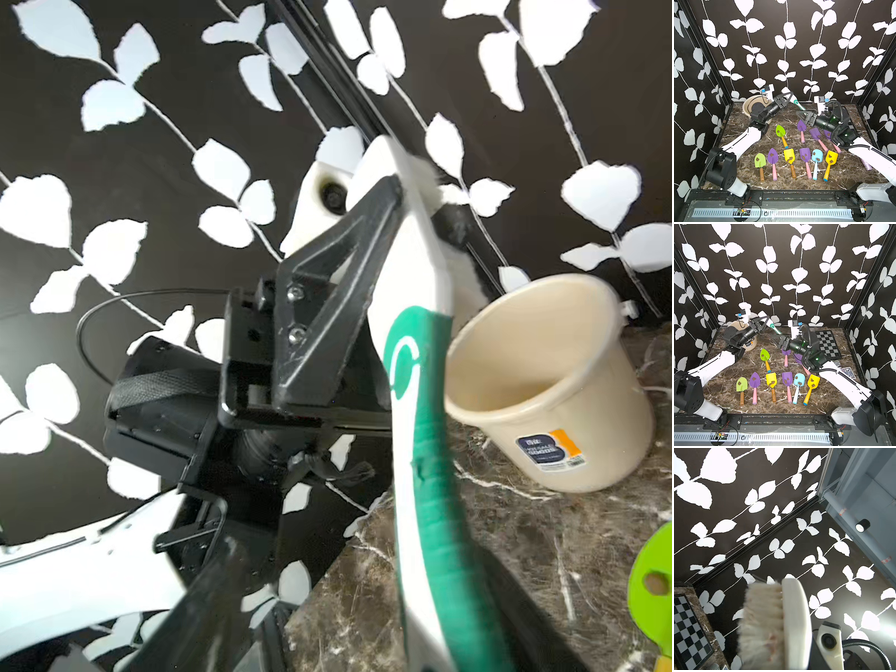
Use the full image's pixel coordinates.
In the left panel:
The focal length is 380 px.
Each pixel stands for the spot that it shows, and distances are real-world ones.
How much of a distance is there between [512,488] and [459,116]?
51.3 cm

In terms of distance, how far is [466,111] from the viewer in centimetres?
55.2

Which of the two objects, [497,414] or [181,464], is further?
[497,414]

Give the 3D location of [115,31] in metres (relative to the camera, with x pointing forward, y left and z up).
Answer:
(0.577, 0.322, 0.415)

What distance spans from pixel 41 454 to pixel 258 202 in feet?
1.618

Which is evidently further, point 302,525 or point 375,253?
point 302,525

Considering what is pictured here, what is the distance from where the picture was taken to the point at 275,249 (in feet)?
2.227

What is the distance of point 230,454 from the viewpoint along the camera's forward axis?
236 millimetres

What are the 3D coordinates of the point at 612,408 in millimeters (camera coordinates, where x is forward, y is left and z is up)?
(362, -278, -68)

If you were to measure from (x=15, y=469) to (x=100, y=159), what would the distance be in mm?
445

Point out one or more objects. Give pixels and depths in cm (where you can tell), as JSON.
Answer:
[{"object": "bucket", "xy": [547, 378]}, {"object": "green handle", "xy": [431, 495], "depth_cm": 7.2}, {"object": "brush", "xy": [426, 408], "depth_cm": 8.3}]

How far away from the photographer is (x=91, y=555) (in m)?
0.260

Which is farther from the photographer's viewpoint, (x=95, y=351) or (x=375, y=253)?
(x=95, y=351)

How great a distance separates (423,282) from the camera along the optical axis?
0.100m

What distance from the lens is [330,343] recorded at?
0.138 m

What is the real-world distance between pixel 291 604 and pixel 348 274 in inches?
30.08

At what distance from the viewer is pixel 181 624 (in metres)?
0.067

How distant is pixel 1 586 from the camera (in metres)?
0.263
